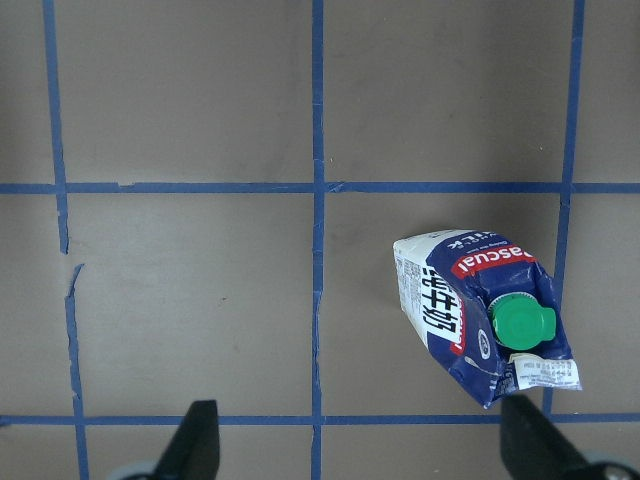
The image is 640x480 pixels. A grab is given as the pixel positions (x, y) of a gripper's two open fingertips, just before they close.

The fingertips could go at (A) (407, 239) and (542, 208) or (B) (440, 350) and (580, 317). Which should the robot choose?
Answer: B

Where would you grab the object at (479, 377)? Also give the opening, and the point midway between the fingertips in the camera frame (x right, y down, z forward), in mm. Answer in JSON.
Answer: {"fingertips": [[440, 374], [579, 341]], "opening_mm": 88, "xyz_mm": [116, 73, 288]}

